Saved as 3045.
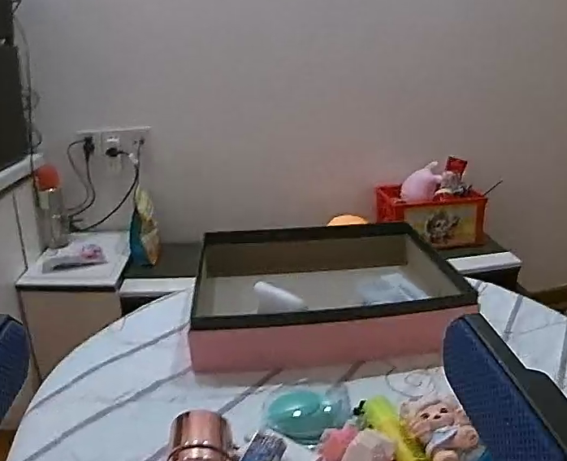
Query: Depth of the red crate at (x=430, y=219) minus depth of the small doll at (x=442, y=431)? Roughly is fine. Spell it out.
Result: forty-six inches
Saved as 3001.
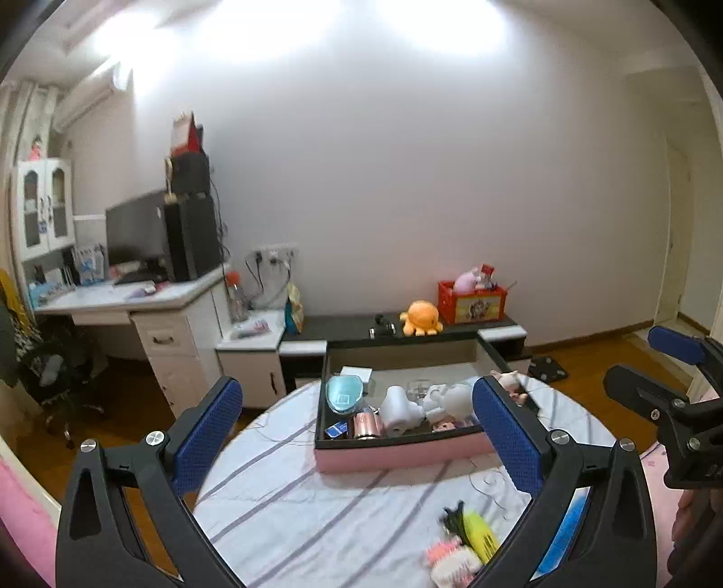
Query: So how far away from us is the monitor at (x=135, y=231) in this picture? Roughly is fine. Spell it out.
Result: forty-four inches
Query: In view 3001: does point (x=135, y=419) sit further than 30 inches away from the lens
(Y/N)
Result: Y
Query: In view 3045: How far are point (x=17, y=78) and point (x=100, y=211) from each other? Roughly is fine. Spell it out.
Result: twenty inches
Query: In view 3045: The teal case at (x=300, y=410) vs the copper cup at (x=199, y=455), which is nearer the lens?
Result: the copper cup
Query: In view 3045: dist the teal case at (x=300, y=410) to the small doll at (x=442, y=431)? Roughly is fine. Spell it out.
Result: four inches
